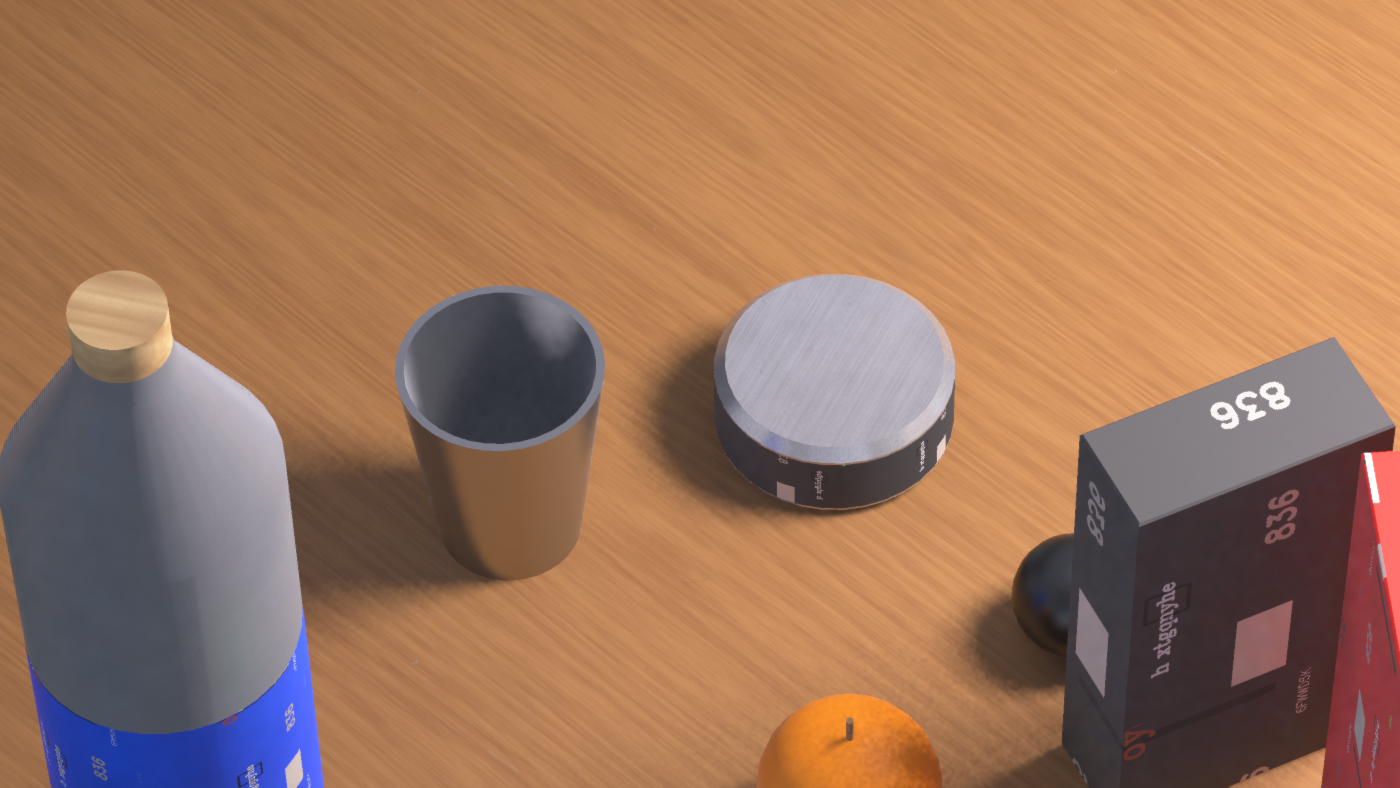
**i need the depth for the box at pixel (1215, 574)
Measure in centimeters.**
189 centimetres

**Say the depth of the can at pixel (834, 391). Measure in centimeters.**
206 centimetres

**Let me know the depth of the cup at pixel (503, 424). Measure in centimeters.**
207 centimetres

